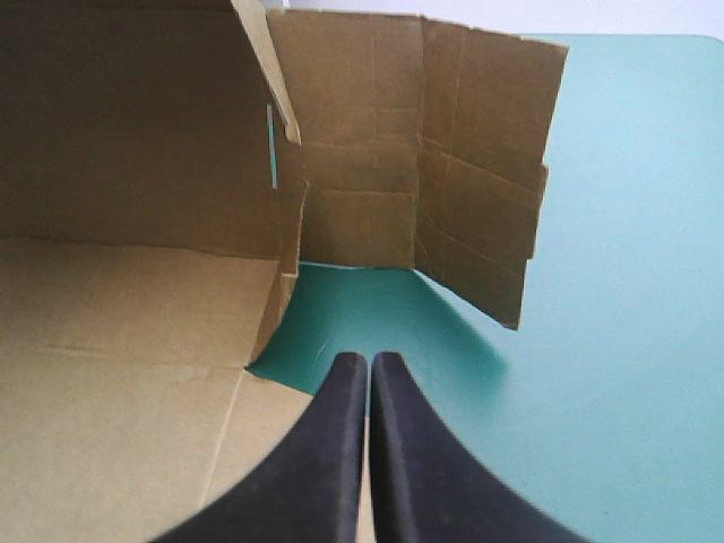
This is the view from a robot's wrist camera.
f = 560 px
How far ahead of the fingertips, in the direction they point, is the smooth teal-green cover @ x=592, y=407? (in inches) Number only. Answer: 7.1
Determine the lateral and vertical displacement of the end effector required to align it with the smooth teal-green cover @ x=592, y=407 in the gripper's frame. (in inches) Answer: right 5.4 and down 5.4
